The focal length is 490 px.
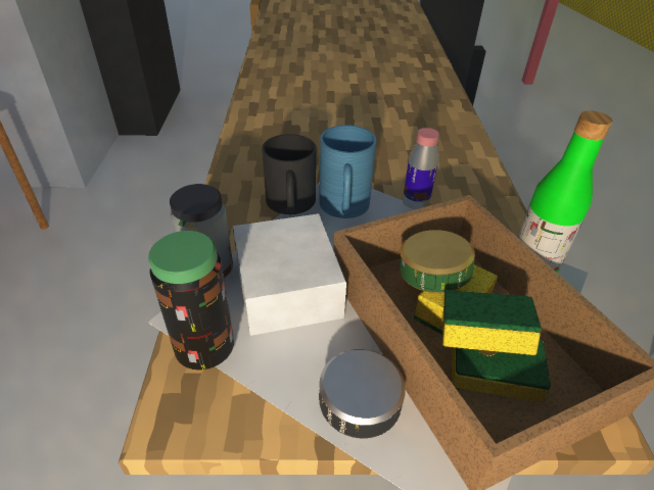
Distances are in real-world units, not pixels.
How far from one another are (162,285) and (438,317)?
301mm

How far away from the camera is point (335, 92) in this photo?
3.458 feet

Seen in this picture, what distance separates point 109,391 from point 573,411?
1.143 m

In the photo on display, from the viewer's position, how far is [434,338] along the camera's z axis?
1.836ft

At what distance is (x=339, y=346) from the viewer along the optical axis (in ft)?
1.809

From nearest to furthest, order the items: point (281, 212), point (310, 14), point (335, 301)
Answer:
point (335, 301) → point (281, 212) → point (310, 14)

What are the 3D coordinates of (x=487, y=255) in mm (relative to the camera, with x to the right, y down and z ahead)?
(210, 14, 634)

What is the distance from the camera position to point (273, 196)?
2.351ft

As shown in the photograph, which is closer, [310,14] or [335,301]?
[335,301]

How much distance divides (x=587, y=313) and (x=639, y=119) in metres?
2.422

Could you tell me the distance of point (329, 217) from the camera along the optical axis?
72.6cm

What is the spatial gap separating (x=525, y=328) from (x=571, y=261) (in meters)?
1.343

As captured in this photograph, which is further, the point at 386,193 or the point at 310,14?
the point at 310,14

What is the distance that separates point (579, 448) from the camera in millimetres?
469

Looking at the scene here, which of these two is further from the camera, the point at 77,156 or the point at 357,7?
the point at 77,156

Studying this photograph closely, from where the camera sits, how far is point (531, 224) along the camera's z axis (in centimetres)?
56.5

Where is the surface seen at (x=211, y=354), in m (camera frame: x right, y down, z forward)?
(-0.121, 0.114, 0.505)

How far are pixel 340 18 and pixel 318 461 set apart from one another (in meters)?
1.309

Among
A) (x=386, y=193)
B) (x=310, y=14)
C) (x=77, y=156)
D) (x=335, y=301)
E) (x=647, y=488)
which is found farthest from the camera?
(x=77, y=156)

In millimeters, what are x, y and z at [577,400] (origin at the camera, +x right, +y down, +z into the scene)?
(260, 162, 504)

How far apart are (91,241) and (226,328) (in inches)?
53.22

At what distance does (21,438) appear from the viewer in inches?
44.81

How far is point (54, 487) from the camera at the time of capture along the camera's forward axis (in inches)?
41.66
